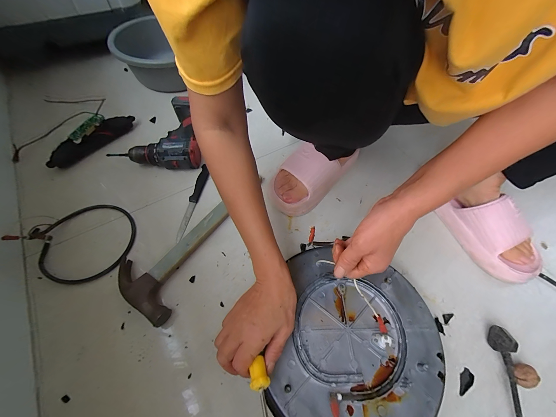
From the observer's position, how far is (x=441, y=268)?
1.434ft

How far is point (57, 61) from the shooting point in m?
0.64

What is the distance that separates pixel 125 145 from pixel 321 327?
23.88 inches

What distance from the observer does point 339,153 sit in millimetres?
431

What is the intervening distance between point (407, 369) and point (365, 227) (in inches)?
8.50

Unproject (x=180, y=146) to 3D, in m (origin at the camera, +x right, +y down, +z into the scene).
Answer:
(-0.204, -0.129, 0.492)

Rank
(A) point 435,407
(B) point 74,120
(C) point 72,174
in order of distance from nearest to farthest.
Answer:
1. (A) point 435,407
2. (C) point 72,174
3. (B) point 74,120

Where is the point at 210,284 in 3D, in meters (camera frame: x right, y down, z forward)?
(-0.117, 0.131, 0.404)

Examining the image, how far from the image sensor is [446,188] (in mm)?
240

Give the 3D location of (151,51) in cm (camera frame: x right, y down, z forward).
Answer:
(-35.1, -43.7, 65.1)

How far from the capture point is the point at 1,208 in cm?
74.4

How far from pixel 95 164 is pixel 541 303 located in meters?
0.95

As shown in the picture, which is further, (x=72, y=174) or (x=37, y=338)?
(x=72, y=174)

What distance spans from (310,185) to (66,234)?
18.42 inches

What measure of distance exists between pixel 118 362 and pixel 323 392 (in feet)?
0.96

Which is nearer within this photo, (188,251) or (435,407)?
(435,407)

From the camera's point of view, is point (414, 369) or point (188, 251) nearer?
point (414, 369)

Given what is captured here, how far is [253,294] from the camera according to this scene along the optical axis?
31.4cm

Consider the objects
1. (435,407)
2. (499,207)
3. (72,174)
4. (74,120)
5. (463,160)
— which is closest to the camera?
(463,160)

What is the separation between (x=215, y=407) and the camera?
0.32 metres

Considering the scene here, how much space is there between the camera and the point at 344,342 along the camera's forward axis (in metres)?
0.33

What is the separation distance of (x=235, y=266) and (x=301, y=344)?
16.9 centimetres

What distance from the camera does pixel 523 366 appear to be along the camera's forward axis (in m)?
0.35
